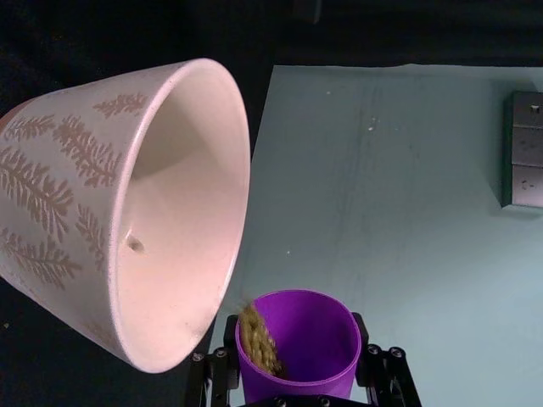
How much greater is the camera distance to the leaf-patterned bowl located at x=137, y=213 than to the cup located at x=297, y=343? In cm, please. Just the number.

4

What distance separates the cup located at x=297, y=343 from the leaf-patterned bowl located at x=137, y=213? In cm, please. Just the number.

12

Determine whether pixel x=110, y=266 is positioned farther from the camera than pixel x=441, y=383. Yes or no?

no

